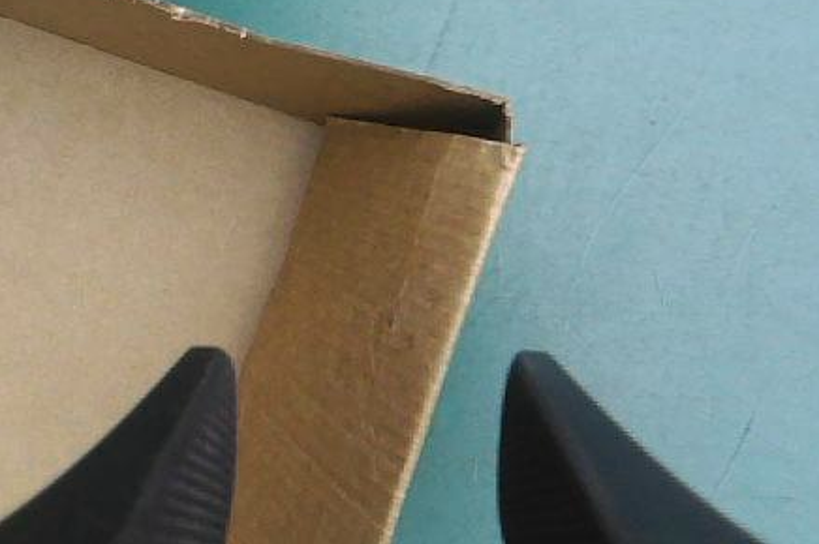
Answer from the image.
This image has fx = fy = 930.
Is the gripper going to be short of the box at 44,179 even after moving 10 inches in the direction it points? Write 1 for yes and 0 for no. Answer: 0
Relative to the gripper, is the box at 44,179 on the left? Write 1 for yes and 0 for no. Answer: 1
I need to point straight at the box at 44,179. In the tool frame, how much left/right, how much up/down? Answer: 4.3 inches left; 1.7 inches down
